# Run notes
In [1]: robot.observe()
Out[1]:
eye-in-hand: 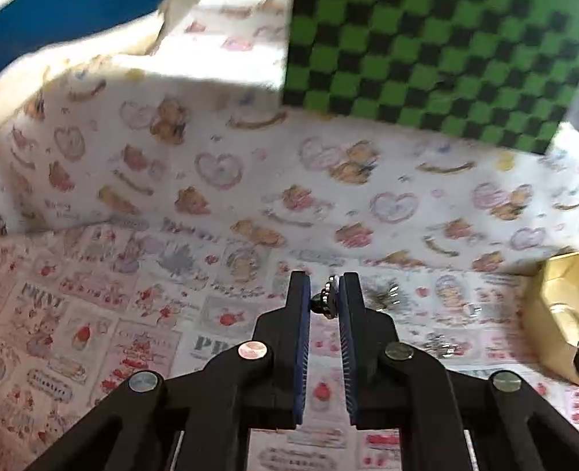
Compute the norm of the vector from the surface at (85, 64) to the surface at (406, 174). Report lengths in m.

0.251 meters

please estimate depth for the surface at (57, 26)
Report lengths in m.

0.160 meters

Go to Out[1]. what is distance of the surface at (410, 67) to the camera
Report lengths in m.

0.156 meters

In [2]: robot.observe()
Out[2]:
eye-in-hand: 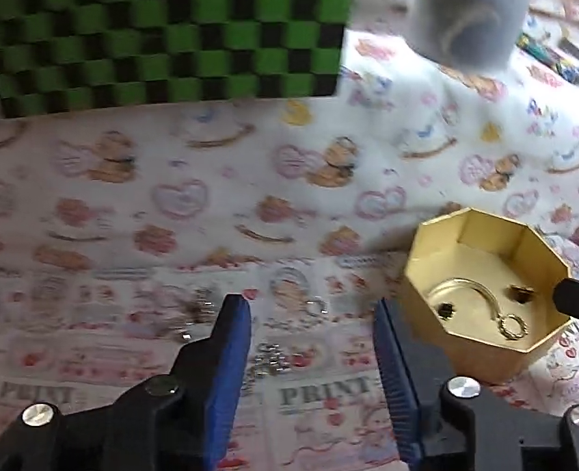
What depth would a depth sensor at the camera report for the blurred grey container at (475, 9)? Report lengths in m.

0.206 meters

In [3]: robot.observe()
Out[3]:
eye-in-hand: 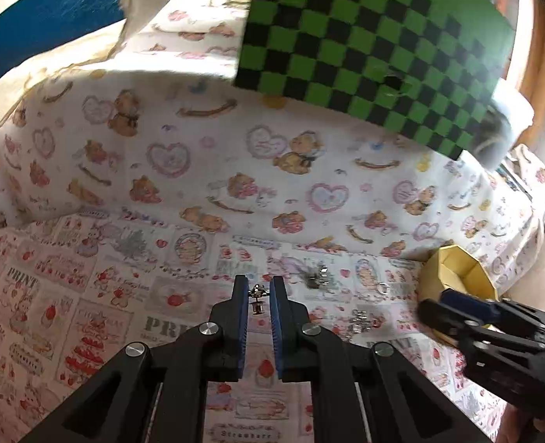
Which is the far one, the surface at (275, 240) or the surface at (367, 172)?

the surface at (275, 240)

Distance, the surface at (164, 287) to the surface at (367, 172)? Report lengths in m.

0.183 meters

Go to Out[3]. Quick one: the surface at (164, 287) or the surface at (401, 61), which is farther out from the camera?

the surface at (164, 287)

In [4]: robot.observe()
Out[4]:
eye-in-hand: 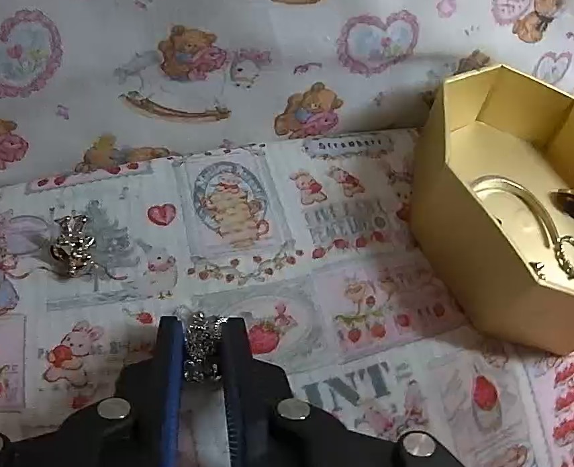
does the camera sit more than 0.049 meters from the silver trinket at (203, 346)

yes

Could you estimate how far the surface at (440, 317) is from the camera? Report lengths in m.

0.142 meters

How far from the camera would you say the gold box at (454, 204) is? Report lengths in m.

0.133 meters

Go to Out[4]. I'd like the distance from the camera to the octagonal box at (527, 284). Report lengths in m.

0.113 meters

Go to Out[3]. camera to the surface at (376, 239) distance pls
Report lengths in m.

0.238 meters

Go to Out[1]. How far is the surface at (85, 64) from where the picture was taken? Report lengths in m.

0.209 meters

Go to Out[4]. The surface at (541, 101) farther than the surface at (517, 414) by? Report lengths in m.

0.054 meters

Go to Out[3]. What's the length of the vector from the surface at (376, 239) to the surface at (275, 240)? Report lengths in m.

0.108 meters

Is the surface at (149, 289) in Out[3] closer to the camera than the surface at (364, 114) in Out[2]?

yes

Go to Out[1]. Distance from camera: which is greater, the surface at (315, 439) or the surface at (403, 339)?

the surface at (403, 339)

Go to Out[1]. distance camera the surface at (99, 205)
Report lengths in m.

0.294 meters

